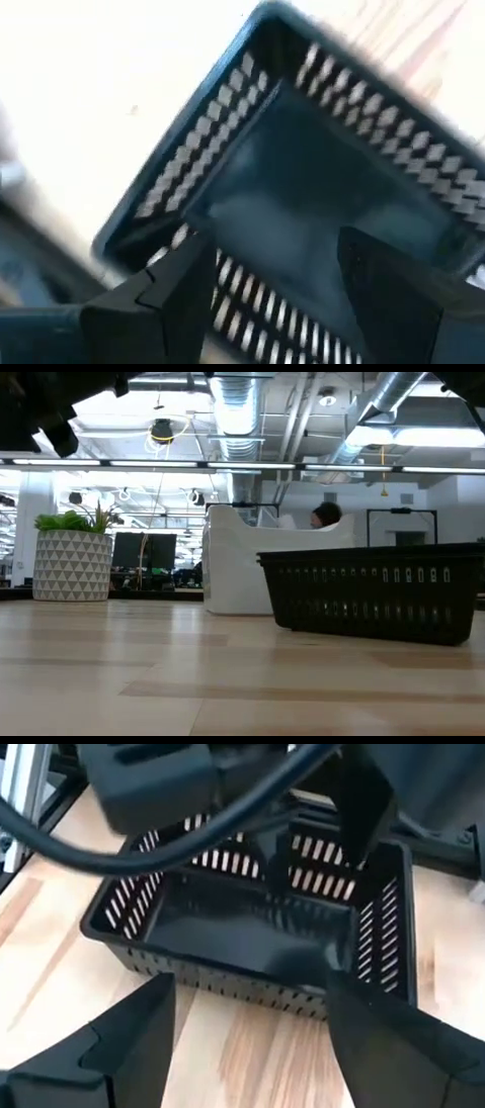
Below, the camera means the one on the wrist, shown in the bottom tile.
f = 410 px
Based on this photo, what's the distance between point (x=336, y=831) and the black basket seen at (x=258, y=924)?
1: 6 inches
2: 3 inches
2
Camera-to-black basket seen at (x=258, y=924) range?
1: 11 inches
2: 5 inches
1
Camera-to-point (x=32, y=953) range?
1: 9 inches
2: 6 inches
1
